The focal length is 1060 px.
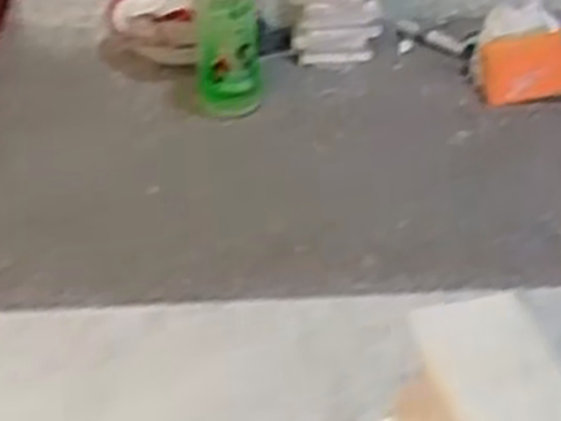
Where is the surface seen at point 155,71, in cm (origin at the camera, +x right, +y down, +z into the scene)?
(-13.8, -15.4, 116.2)

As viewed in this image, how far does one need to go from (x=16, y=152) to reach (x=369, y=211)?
0.350m

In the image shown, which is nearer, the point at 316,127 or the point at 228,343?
the point at 228,343

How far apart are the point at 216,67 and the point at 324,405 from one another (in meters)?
0.412

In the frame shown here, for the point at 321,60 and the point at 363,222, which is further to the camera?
the point at 321,60

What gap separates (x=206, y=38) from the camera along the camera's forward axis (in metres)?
1.025

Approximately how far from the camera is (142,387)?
76.5cm

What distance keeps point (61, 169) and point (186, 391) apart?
324mm

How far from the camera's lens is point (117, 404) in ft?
2.471

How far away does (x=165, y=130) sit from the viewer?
105.1 cm

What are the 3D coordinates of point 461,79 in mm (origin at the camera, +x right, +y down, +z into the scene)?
(190, -139, 1134)

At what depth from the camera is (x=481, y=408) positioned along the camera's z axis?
0.642 m

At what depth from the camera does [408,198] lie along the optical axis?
0.980 metres

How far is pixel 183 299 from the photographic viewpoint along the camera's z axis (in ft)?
2.768

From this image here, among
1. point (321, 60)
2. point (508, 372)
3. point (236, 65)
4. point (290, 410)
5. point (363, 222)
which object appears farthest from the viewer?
point (321, 60)

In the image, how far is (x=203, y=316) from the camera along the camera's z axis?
32.49 inches

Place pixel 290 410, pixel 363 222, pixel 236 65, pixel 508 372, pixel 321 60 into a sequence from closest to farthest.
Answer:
pixel 508 372 < pixel 290 410 < pixel 363 222 < pixel 236 65 < pixel 321 60

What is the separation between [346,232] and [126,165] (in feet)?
0.742

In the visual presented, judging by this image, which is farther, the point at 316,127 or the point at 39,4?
the point at 39,4

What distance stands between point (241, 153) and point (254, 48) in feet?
0.356

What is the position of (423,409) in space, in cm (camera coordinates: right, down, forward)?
(8.5, 11.8, 65.3)

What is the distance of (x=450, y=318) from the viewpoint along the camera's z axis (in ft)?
2.317

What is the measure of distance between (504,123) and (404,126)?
102mm
